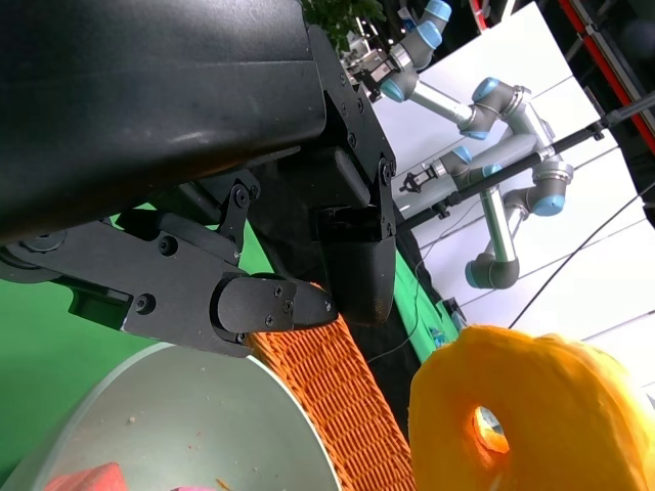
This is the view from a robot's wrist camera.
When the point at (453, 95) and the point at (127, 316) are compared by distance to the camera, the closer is the point at (127, 316).
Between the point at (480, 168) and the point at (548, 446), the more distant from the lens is the point at (480, 168).
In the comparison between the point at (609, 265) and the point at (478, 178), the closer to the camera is the point at (478, 178).
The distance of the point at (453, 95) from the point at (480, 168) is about 0.6 m.
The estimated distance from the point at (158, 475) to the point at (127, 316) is 0.2 m.
